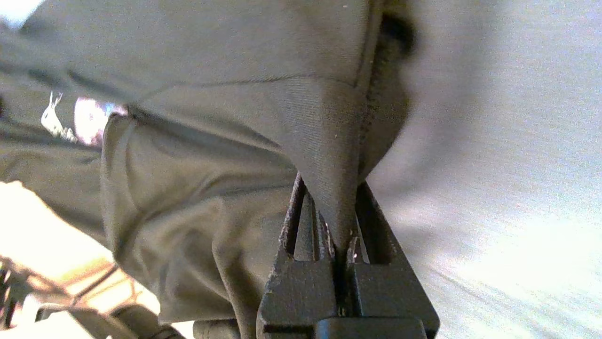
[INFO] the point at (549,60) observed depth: 9 centimetres
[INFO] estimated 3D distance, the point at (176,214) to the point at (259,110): 10 centimetres
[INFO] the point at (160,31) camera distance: 18 centimetres
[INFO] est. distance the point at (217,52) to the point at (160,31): 4 centimetres
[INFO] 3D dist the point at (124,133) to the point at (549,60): 23 centimetres
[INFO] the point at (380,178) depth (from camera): 12 centimetres
